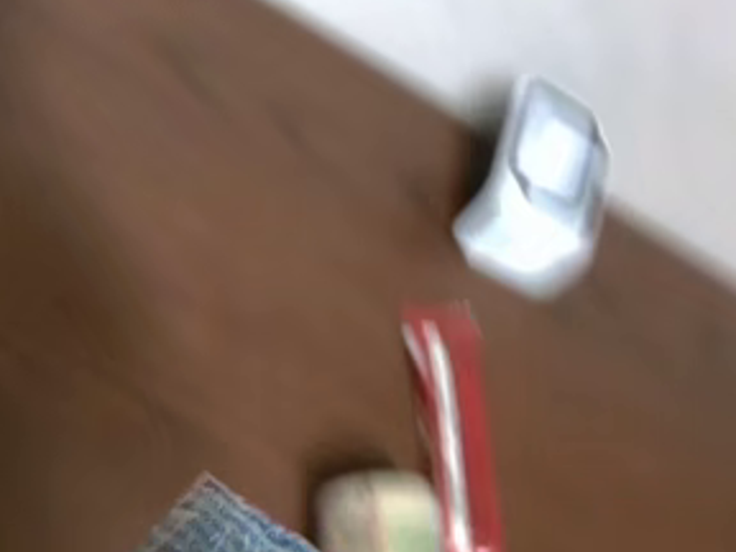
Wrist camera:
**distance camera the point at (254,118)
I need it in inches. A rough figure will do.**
22in

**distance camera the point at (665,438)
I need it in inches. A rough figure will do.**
26in

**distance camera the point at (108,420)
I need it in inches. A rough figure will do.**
17in

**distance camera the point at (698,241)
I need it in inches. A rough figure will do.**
31in

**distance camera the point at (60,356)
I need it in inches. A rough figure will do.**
17in

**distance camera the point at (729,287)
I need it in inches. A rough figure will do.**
32in

